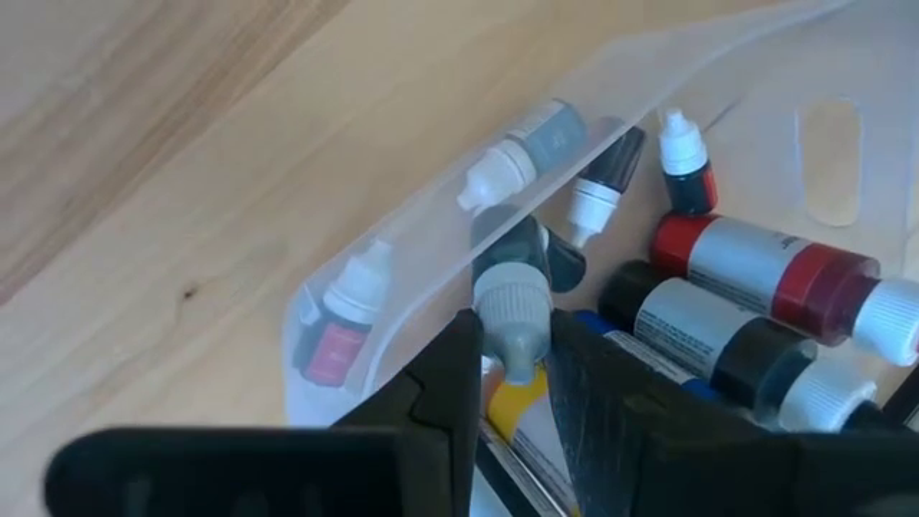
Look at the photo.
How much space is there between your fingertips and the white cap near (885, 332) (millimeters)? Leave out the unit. 128
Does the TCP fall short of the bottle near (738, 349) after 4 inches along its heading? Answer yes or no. no
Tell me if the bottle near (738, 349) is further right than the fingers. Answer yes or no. yes
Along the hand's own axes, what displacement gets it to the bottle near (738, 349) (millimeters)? 87 right; 30 down; 43 forward
